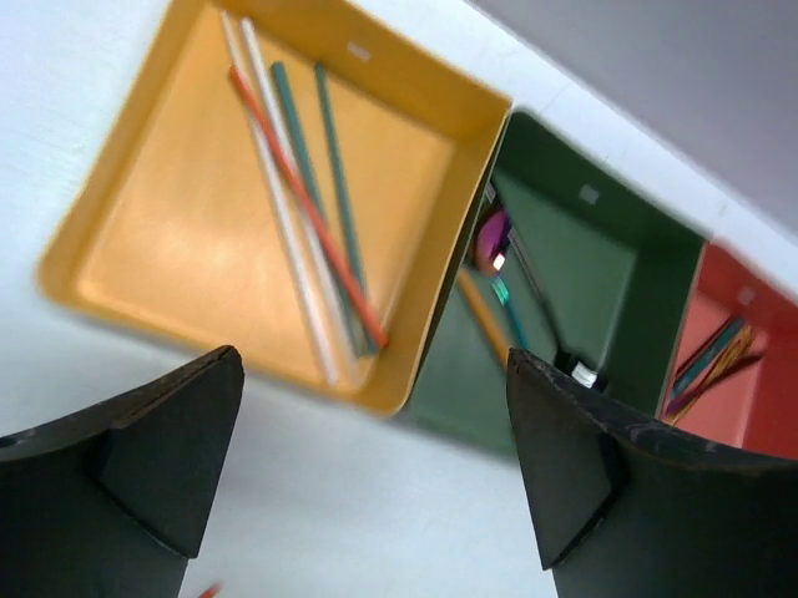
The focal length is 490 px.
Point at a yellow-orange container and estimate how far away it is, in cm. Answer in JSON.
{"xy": [167, 246], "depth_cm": 27.4}
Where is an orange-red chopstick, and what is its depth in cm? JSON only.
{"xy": [367, 314], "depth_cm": 30.7}
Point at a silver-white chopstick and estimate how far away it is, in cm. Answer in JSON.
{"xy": [267, 162], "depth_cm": 29.4}
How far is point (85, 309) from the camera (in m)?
0.240
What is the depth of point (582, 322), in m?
0.383
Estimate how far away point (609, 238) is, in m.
0.397
